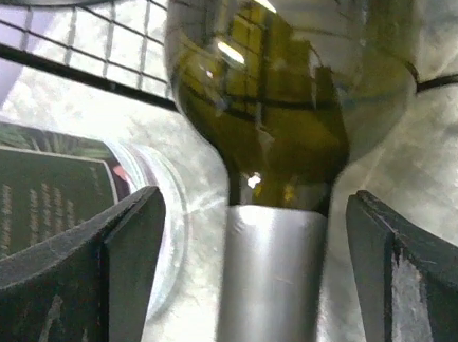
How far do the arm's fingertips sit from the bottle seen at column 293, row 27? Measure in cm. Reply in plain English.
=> The distance separating the bottle seen at column 293, row 27 from the fingertips is 6.2 cm.
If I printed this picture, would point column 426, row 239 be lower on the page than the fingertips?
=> Yes.
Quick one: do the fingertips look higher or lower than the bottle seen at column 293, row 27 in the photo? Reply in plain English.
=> The fingertips are lower in the photo.
